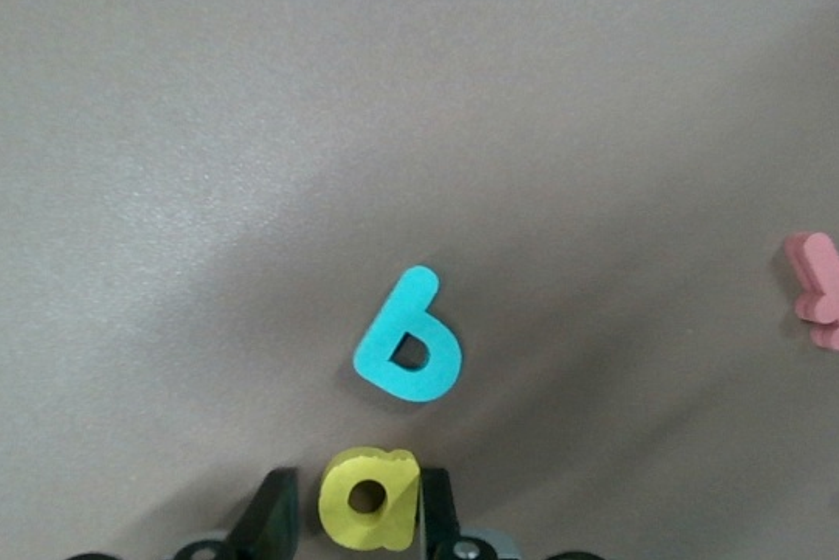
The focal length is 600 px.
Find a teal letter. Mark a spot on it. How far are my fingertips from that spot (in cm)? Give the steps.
Where the fingertips would meet: at (354, 502), depth ~ 16.4 cm
Teal letter: at (403, 315), depth ~ 15.2 cm
Ahead = object depth - fingertip depth = 15.2 - 16.4 = -1.2 cm
Right of the fingertips ~ 1.3 cm
Down from the fingertips ~ -5.2 cm
Straight-line distance = sqrt(ahead**2 + right**2 + down**2) = sqrt((-1.2)**2 + 1.3**2 + (-5.2)**2) = 5.5 cm
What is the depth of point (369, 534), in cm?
15.3
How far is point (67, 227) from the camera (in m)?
0.150
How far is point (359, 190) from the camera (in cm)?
15.6
